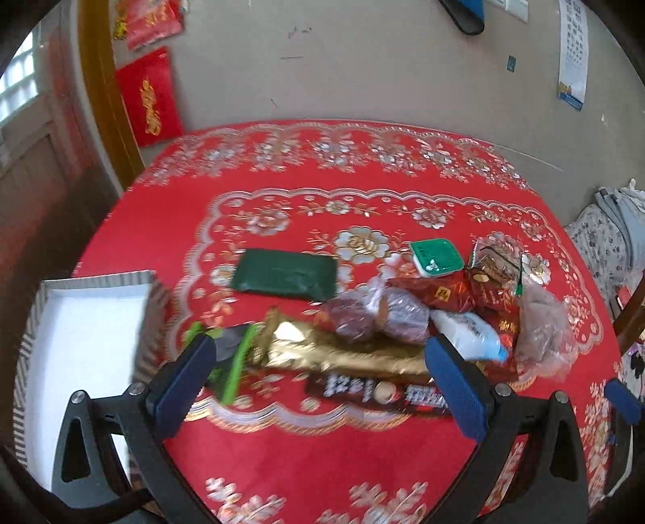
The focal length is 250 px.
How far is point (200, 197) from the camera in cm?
31.2

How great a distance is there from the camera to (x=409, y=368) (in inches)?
5.96

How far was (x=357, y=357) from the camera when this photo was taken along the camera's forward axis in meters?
0.158

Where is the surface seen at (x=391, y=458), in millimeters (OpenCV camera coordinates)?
(52, 139, 134)

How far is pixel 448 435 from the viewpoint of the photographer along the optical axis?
0.460ft

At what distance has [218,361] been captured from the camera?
152 millimetres

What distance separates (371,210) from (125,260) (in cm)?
31.8

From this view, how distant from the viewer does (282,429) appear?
0.489 ft

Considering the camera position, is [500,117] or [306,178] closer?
[306,178]

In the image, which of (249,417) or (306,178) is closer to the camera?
(249,417)

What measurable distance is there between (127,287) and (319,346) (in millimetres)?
196

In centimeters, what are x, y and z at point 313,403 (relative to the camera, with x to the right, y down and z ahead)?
(-0.5, 10.1, 16.2)

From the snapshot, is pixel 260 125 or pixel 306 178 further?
pixel 260 125

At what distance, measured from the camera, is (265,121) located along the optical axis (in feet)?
1.636

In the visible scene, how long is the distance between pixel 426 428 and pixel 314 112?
0.609 meters

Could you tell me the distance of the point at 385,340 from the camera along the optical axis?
0.558 ft

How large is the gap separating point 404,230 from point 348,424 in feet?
0.700
